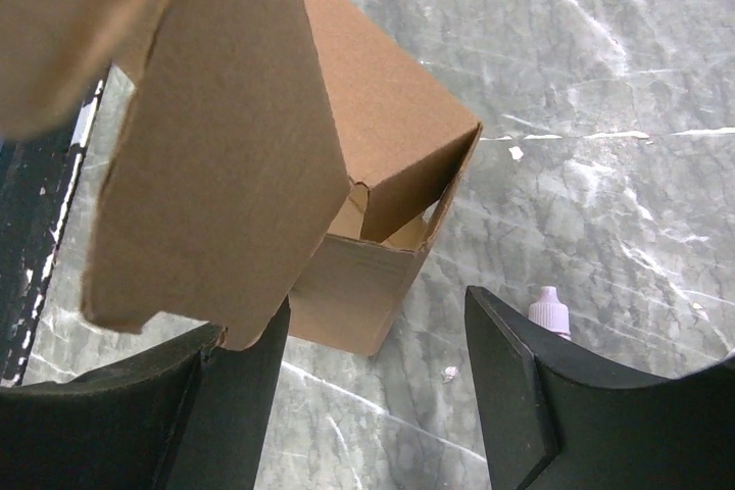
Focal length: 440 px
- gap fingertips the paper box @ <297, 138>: 8 cm
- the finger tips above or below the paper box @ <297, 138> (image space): below
